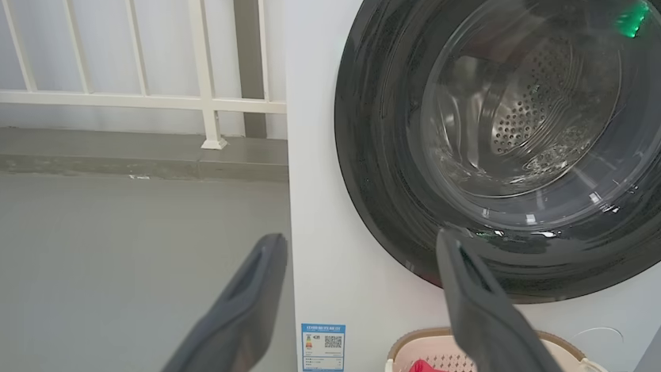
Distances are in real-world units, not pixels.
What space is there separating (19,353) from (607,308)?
2.864 feet

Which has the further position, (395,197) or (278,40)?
(278,40)

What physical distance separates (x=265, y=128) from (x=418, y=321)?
75.0 cm

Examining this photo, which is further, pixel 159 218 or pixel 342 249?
pixel 159 218

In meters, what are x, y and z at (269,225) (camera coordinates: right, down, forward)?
(-0.136, 0.090, 0.918)

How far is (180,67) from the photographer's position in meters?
1.093

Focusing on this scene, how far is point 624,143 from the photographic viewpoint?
43.0 cm

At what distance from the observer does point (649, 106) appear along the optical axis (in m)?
0.399

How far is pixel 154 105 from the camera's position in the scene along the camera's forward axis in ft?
3.712

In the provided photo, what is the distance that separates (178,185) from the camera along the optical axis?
3.506 ft

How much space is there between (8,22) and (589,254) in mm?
1345

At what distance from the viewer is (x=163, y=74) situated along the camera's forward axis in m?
1.105

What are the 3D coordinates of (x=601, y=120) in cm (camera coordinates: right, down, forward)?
(32.7, -7.8, 43.8)

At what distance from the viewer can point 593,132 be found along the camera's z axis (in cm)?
44.6

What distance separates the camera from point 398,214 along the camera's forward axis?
45.3 cm

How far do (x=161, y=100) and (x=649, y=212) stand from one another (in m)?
1.125

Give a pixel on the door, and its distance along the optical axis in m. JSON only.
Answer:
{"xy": [383, 136], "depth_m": 0.415}
